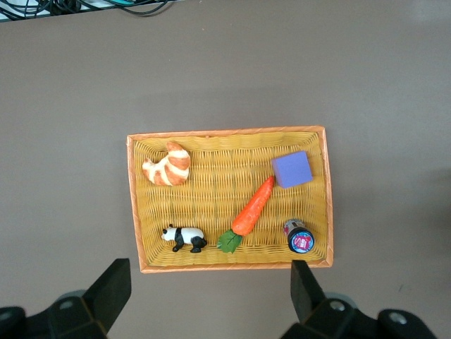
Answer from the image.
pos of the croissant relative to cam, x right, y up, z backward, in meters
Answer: (-0.118, 0.000, -0.560)
